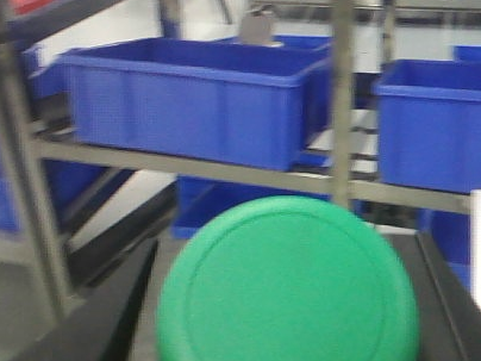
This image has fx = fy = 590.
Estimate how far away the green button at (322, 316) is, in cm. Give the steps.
True size ≈ 3.6 cm
Edges: (157, 316), (419, 316)
Size in pixels = 419 - 157 = 262 px
Depth = focal length * true size / size in pixels = 590 * 3.6 / 262 = 8.1 cm
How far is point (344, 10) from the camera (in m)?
0.889
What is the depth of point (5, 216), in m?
1.405
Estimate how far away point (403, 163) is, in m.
0.965
